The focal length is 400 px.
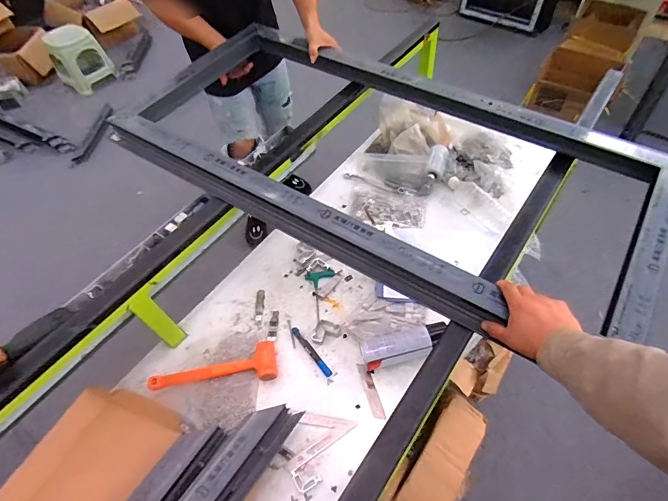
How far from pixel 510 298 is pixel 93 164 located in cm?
233.3

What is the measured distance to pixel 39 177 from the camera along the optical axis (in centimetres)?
222.9

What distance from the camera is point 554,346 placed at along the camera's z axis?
0.525 metres

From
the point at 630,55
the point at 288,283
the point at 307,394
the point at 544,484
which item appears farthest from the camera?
the point at 630,55

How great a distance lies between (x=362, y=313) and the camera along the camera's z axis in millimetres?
961

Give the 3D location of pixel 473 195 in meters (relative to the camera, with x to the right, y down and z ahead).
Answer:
(0.400, -0.156, 1.115)

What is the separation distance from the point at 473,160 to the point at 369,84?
0.392 meters

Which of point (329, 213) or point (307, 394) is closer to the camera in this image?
point (329, 213)

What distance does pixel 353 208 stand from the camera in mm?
1135

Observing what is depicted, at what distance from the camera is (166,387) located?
0.859 metres

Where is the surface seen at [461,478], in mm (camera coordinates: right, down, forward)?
(369, 655, 1086)

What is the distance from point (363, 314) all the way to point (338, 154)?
1261mm

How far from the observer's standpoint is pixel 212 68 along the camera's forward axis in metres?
1.198

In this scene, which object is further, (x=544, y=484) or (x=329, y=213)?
(x=544, y=484)

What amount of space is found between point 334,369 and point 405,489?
0.451m

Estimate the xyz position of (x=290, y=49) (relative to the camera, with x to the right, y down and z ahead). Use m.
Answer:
(-0.117, -0.560, 1.145)

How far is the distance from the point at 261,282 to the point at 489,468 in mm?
957

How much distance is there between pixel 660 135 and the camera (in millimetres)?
2198

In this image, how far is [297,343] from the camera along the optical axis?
923 millimetres

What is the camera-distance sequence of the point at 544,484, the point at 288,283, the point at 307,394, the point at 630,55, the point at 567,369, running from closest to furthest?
1. the point at 567,369
2. the point at 307,394
3. the point at 288,283
4. the point at 544,484
5. the point at 630,55

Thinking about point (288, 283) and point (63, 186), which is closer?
point (288, 283)

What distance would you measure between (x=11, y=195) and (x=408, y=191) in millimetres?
2115

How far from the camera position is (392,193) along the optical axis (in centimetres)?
117.5
